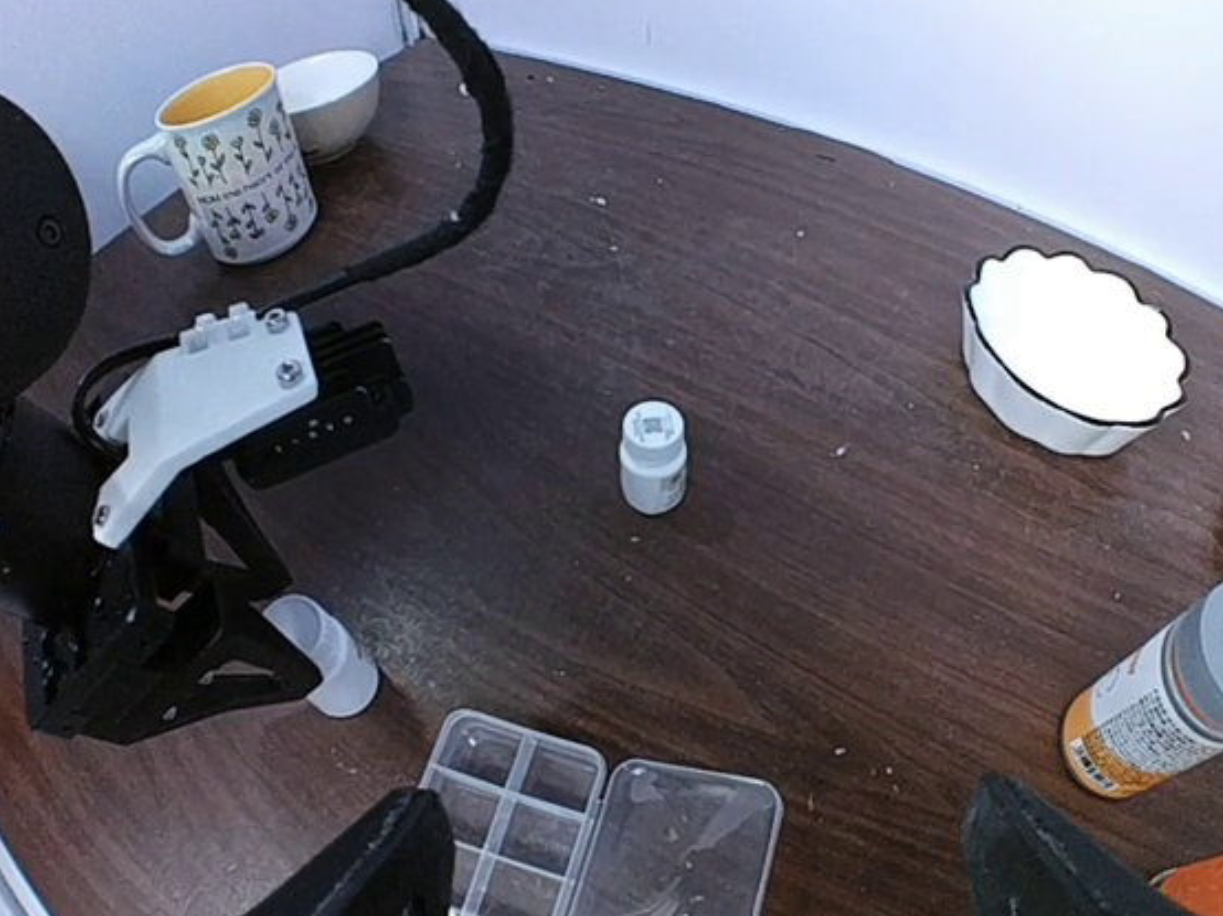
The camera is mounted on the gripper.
Operator: If the robot turned its wrist camera as little as possible so that the patterned mug just slipped out of view, would it turn left or right?
(A) right
(B) left
Robot: (A)
Operator: Measured horizontally, which side edge of the photo is a longer distance from the patterned mug: left or right?
(A) left
(B) right
Robot: (B)
Operator: Which item needs only a narrow doorway for the arm to carry it through, the white bottle seen at [652, 431] or the white bowl seen at [1078, 369]?
(A) the white bowl
(B) the white bottle
Robot: (B)
Operator: Reading the picture downward from its upper edge, which comes last, the white bottle seen at [652, 431] or the patterned mug?
(A) the patterned mug
(B) the white bottle
Robot: (B)
Operator: In standard image coordinates, where y grows downward, which of the patterned mug or the white bottle seen at [652, 431] has the smaller y value?
(A) the patterned mug
(B) the white bottle
Robot: (A)
Operator: Is the statement that the white bottle seen at [652, 431] outsizes the white bowl seen at [1078, 369] in real life untrue?
(A) yes
(B) no
Robot: (A)
